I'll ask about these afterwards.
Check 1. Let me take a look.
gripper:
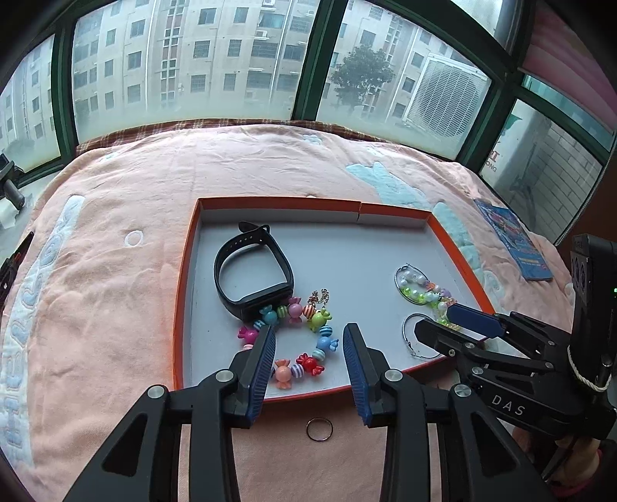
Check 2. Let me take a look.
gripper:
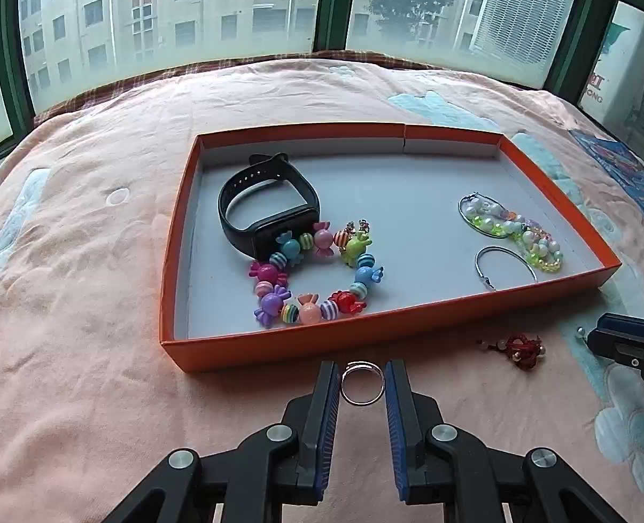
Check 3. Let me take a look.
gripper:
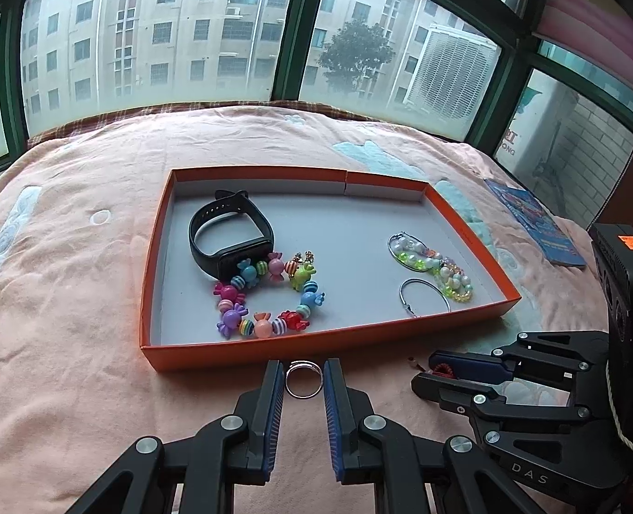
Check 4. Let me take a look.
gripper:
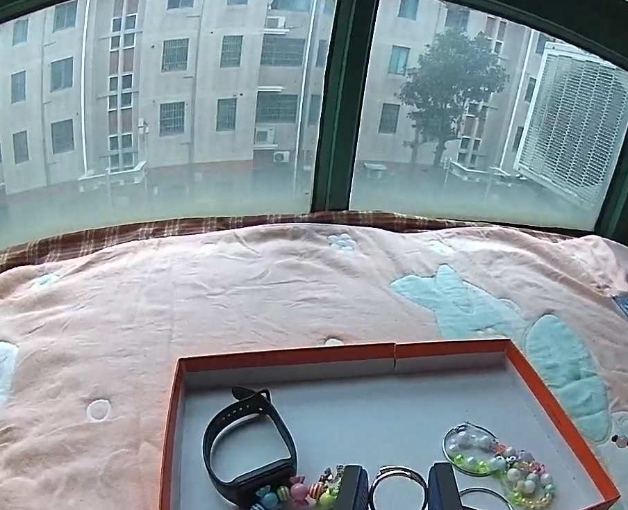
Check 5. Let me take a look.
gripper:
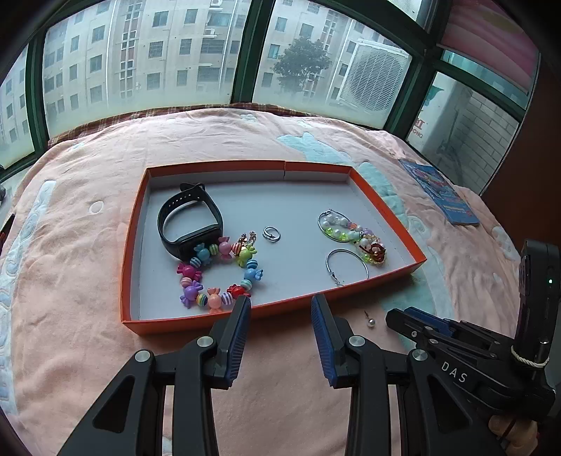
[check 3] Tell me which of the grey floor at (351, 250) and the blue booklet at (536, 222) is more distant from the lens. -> blue booklet
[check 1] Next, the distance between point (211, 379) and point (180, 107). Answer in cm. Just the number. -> 55.9
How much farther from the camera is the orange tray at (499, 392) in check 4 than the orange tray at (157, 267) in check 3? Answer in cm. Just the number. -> 16.4
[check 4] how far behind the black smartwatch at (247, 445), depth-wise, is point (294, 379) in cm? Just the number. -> 6.2
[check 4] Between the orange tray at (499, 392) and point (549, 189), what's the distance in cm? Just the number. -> 55.5
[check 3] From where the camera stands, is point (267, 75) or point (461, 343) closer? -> point (461, 343)
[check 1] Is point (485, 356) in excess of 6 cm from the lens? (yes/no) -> Yes.
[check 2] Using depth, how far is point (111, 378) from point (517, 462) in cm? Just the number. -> 17.7
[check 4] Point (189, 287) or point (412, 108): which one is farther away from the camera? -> point (412, 108)
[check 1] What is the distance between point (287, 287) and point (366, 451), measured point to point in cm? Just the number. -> 13.6
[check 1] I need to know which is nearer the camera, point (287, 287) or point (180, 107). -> point (287, 287)
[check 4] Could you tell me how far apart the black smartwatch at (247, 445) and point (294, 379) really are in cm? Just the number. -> 7.7
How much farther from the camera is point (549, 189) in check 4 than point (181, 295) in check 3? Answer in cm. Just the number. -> 55.9
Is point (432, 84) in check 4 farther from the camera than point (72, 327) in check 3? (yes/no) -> Yes.
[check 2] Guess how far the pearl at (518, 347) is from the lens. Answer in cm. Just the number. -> 14.6
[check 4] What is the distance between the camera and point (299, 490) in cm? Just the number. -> 23.5
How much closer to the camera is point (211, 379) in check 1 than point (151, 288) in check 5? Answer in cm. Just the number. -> 8.3
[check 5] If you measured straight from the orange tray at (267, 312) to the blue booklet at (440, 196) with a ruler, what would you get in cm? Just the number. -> 49.6
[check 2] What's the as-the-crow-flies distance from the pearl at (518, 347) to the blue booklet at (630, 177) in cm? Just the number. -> 47.2
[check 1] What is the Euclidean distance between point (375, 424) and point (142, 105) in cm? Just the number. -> 62.7
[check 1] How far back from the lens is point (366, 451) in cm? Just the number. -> 12.7
